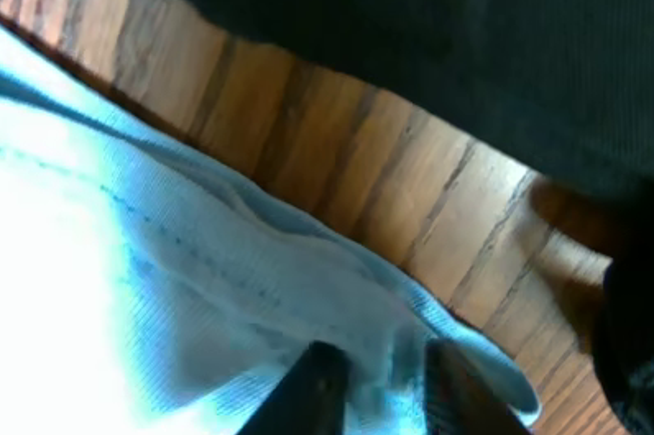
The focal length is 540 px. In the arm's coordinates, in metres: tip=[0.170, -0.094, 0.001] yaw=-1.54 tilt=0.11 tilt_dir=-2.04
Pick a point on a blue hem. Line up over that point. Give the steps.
Blue hem: pixel (240, 271)
Where the gripper would land: (382, 365)
Gap right in the image ≈ -0.022 m
Gap up in the image ≈ 0.019 m
Image right, in the arm's axes = (cos(yaw), sin(yaw)) = (cos(-1.54), sin(-1.54)) = (0.031, -1.000)
Image up, in the arm's axes = (-sin(yaw), cos(yaw)) = (1.000, 0.031)
Move = gap right × image right + gap up × image up = -0.022 × (0.031, -1.000) + 0.019 × (1.000, 0.031) = (0.018, 0.023) m
New position = tip + move = (0.170, -0.094) + (0.018, 0.023) = (0.188, -0.071) m
Distance to move = √(0.018² + 0.023²) = 0.029 m
Lined up before moving (within 0.02 m)? 0.029 ≥ 0.02, so no
